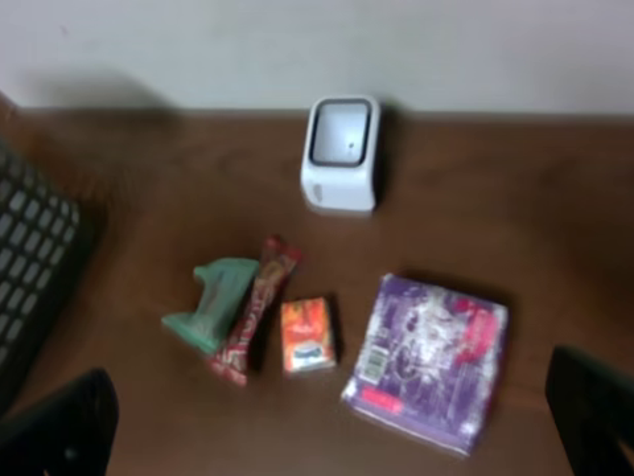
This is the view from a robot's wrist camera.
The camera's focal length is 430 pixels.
Q1. Sideways adjustment for the teal plastic packet?
A1. Left 5.1 inches.

Q2. How far must you still advance to be level with the teal plastic packet?
A2. 12.6 inches.

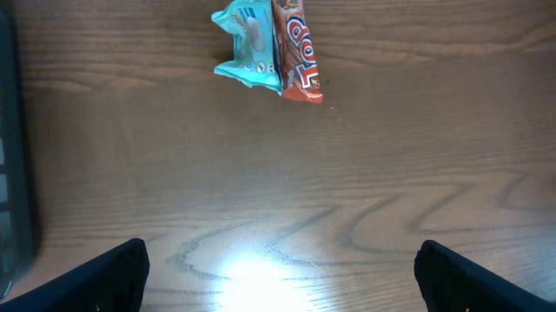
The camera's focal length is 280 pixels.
Q3. Sideways adjustment for the teal packet?
A3. Left 1.6 inches.

Q4. How far must you still advance to be level with the teal packet?
A4. 11.1 inches.

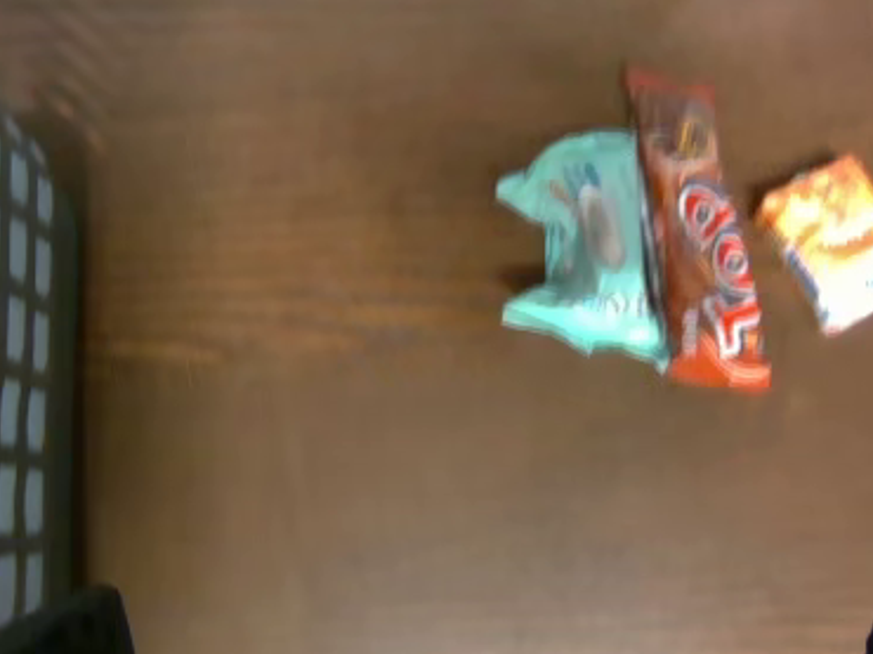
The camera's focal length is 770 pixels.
Q5. Sideways adjustment for the red-brown candy bar?
A5. Right 3.9 inches.

Q6. How far must you still advance to be level with the teal plastic packet?
A6. 11.5 inches.

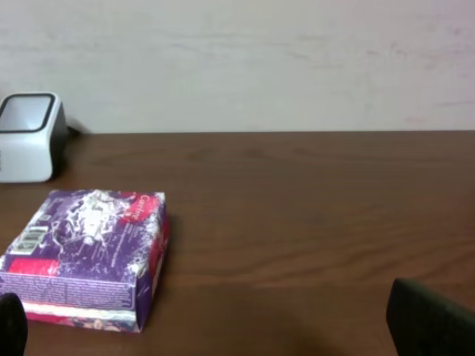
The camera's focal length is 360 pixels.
Q7. Sideways adjustment for the box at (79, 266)?
A7. Left 3.4 inches.

Q8. How far must you still advance to be level with the box?
A8. 5.5 inches.

